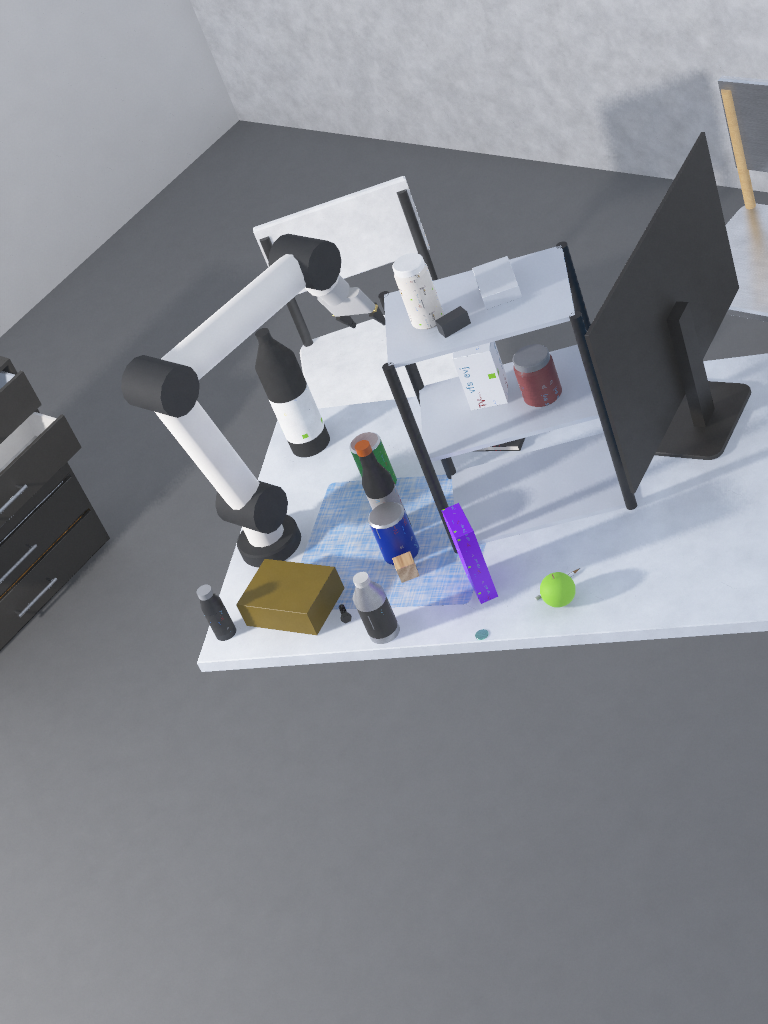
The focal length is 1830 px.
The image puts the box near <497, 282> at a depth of three hundred thirty centimetres.
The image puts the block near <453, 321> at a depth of three hundred twenty-six centimetres.
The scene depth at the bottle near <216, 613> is three hundred fifty-three centimetres.
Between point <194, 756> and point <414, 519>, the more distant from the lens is point <194, 756>.
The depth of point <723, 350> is five hundred eighteen centimetres.
